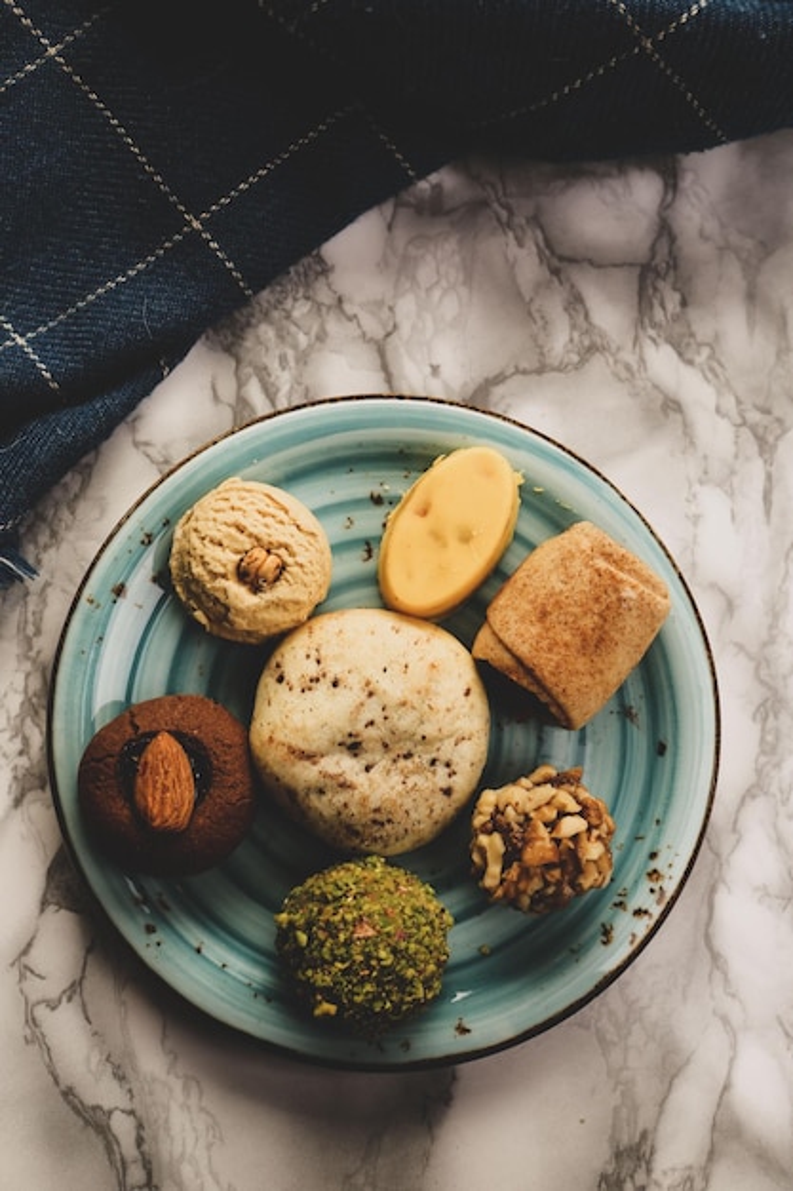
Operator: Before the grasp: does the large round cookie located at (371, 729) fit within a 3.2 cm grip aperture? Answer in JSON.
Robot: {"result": false}
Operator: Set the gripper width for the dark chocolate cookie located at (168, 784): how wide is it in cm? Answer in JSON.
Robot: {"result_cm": 5.0}
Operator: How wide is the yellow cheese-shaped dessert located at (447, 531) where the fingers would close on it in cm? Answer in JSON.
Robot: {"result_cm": 3.1}
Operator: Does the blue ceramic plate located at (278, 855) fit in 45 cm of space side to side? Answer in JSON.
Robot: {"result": true}
